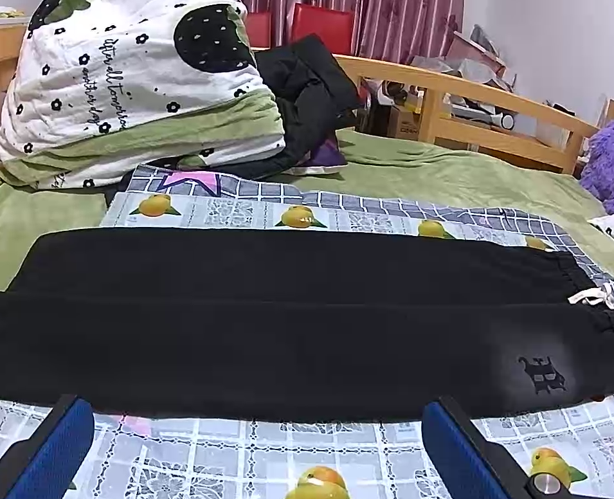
Is pixel <368, 45> in excess of 1m from the lens? Return JSON. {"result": true}
Does the camera see pixel <220, 301> from a shorter distance than pixel <29, 47>? Return JSON. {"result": true}
Quick one: depth of pixel <42, 127> (metres)? Return JSON. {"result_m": 0.670}
I'd like the distance from the camera to pixel <181, 275>. Answer in metres. Return JSON. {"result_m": 0.494}
Tell which is farther away: pixel <90, 74> or pixel <325, 466>. Return JSON. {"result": "pixel <90, 74>"}
Pixel <181, 275> and pixel <220, 301>: distance (metres)? Return JSON. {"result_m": 0.087}
